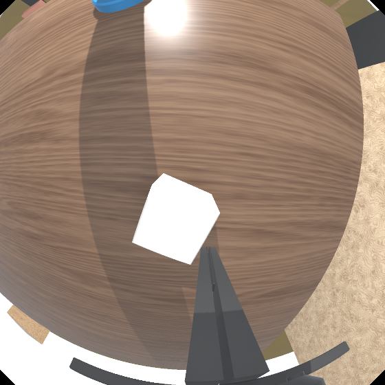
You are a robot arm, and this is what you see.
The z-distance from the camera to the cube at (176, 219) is 11.5 cm.
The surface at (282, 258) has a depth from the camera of 19.2 cm.
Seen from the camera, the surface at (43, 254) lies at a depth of 19.2 cm.
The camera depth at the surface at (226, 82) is 13.4 cm.
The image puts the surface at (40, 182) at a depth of 15.7 cm.
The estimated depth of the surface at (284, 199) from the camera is 16.8 cm.
